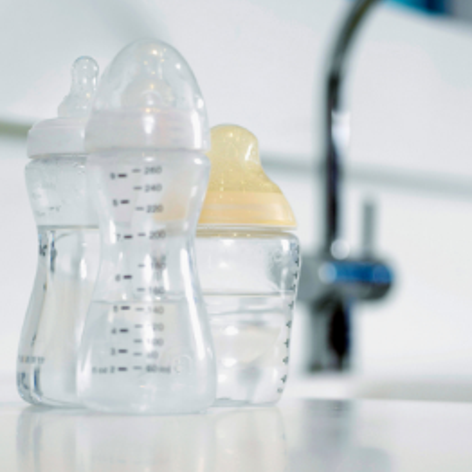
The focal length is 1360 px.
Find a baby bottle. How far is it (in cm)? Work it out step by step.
Pixel: (146, 238)
Edge pixels: (146, 411), (150, 40)
Size in the image = sqrt((150 - 146)**2 + (411 - 40)**2) = 371 px
True size ~ 19.3 cm
Distance = focal length * true size / size in the image = 1360 * 19.3 / 371 = 70.7 cm
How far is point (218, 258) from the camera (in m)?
0.81
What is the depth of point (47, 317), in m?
0.77
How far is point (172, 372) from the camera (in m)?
0.70
